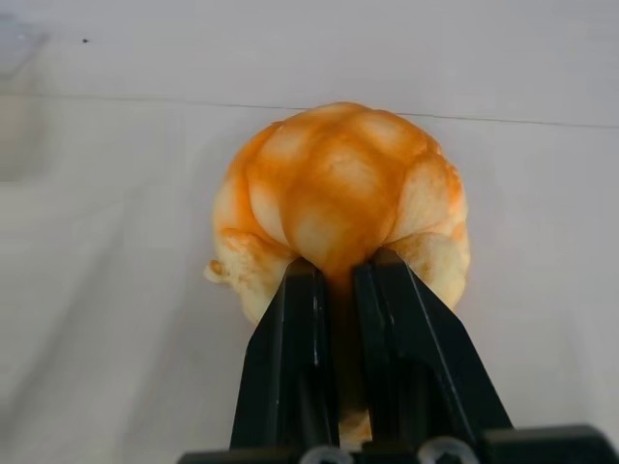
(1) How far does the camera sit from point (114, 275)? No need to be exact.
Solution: About 12 cm
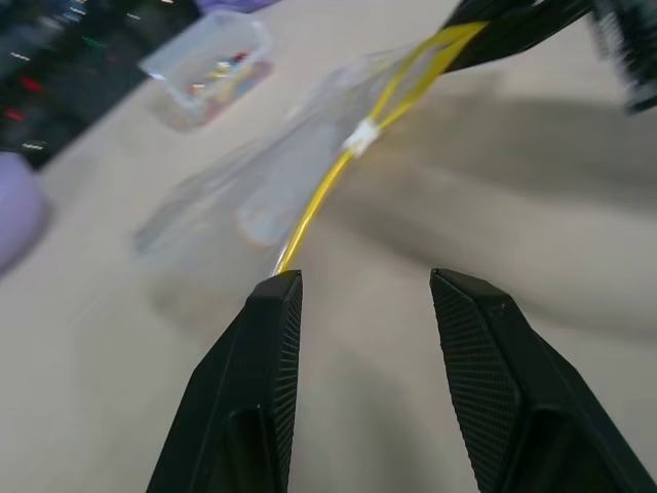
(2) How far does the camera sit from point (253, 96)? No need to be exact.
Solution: About 35 cm
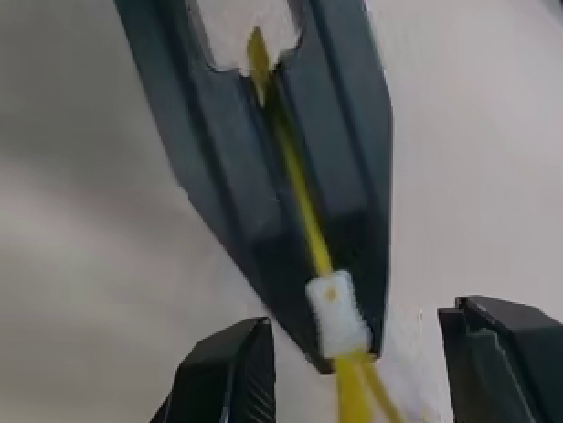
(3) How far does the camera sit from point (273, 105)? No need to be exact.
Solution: About 12 cm
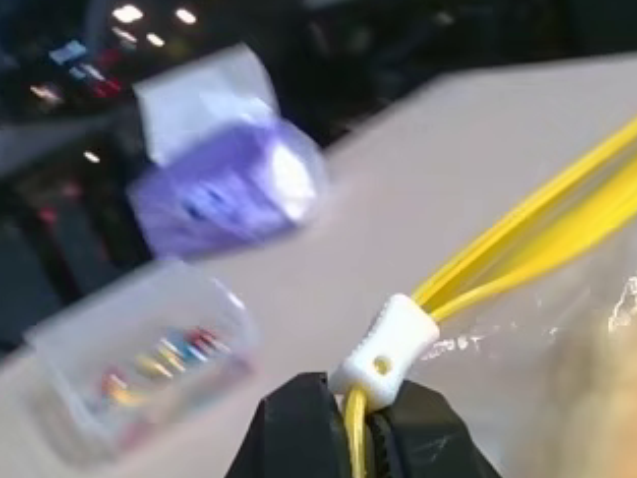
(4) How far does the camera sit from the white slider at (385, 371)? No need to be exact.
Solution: About 9 cm
